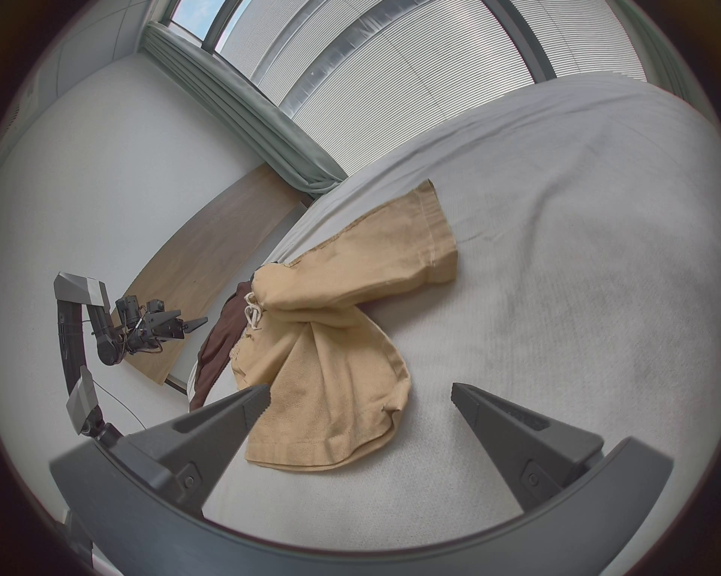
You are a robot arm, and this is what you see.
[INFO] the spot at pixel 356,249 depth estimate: 276 mm
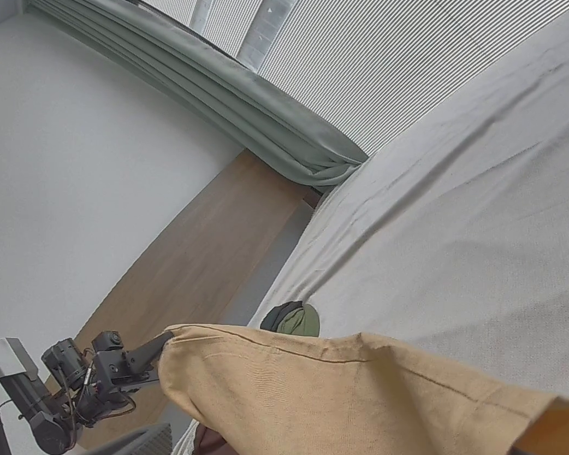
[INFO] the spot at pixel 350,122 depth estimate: 1275 mm
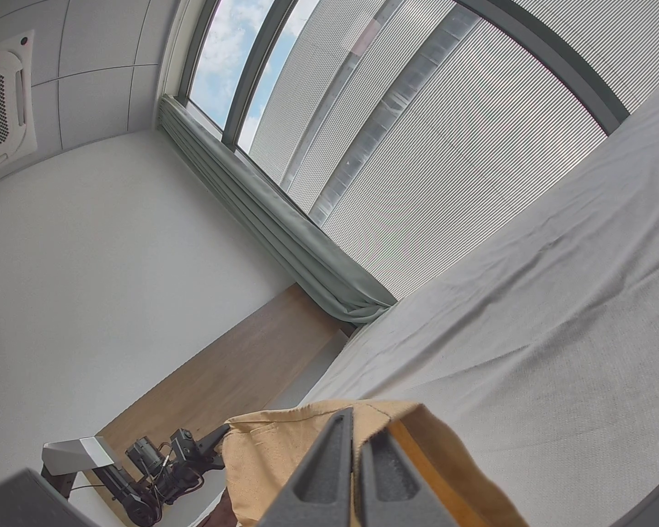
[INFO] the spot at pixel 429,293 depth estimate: 849 mm
